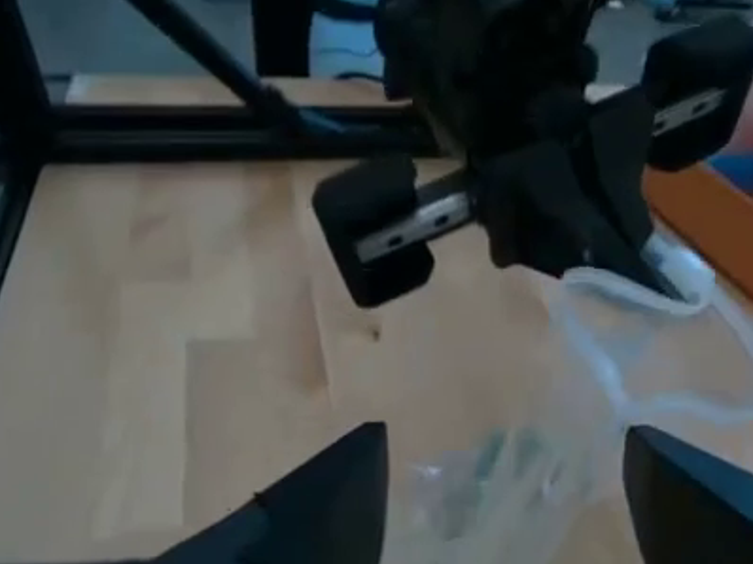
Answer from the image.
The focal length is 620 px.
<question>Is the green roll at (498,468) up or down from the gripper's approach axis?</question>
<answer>down</answer>
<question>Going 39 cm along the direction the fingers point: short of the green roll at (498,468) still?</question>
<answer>no</answer>
